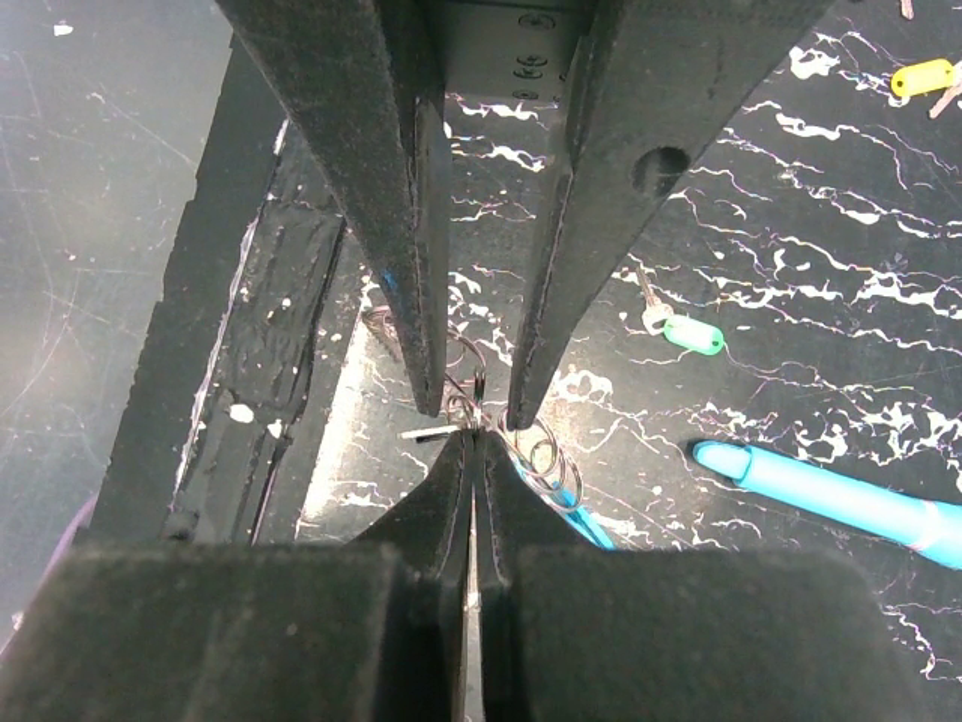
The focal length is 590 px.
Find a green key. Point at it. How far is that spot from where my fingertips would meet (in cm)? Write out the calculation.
Where the fingertips would meet: at (475, 445), depth ≈ 14.9 cm
Green key: at (686, 331), depth ≈ 45.1 cm
Ahead = object depth − fingertip depth = 45.1 − 14.9 = 30.2 cm
Right of the fingertips ≈ 15.8 cm
Down from the fingertips ≈ -4.7 cm
Total distance = √(ahead² + right² + down²) = √(30.2² + 15.8² + (-4.7)²) = 34.4 cm
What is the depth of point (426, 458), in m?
0.448
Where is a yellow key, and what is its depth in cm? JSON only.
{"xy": [929, 75], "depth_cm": 46.5}
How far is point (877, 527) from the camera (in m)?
0.426
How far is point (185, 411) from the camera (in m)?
0.445
